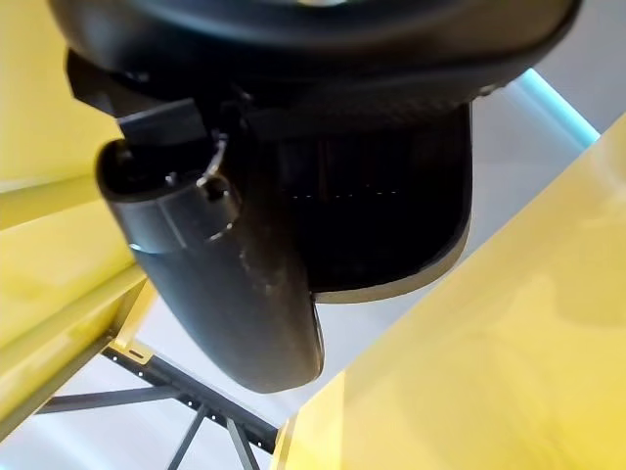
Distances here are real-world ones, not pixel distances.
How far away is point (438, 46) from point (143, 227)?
53 mm

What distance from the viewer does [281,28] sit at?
0.127ft

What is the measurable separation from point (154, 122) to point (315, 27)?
3.0 cm

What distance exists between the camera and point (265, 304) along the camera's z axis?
62 millimetres

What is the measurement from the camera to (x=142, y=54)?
4.2cm

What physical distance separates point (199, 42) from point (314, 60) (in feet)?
0.052

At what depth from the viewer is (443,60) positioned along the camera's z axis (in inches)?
1.69

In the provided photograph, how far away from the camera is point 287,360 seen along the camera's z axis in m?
0.074

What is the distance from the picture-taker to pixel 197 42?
4.0 centimetres

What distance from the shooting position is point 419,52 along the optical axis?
0.042 m

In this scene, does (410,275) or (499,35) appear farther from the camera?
(410,275)

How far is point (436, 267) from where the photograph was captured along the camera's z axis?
0.293 ft

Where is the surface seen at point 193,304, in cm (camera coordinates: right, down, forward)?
(-2.4, 1.2, 5.9)

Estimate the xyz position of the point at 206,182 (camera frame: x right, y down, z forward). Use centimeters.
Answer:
(-1.7, -1.0, 4.7)

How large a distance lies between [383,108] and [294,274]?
0.038 meters

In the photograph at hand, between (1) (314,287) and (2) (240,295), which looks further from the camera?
(1) (314,287)

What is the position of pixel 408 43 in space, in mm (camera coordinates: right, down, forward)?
(13, -28, 41)

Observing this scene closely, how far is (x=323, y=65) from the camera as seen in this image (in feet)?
0.141

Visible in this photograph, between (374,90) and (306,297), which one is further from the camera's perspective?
(306,297)

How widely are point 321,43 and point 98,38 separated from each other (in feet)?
0.104

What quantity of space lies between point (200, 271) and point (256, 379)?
0.131 feet
